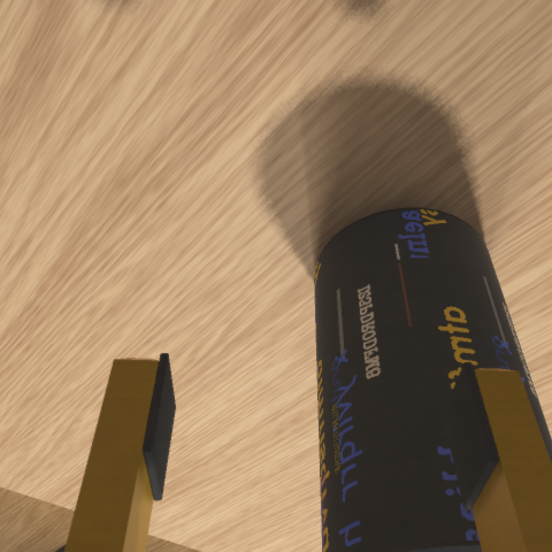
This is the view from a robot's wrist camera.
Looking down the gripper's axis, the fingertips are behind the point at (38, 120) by 0.103 m.
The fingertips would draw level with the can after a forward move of 0.028 m.
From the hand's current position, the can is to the right.
